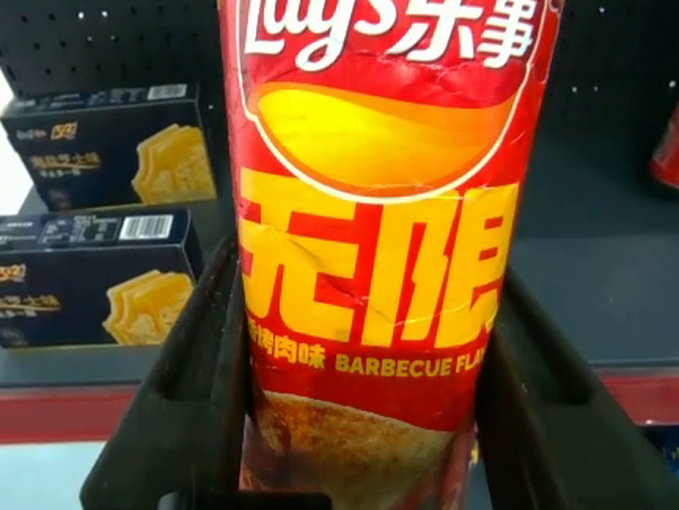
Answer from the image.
Of the two, the spot at pixel (46, 162) and the spot at pixel (57, 491), the farther is the spot at pixel (57, 491).
Relative to the camera, the spot at pixel (189, 40) sits at a depth of 18.9 in.
The picture puts the spot at pixel (27, 476) at a depth of 47.8 in.
The spot at pixel (7, 504) sits 46.1 in from the camera.
The direct distance between the spot at pixel (7, 504) and the spot at pixel (189, 40) works out to 48.3 in.
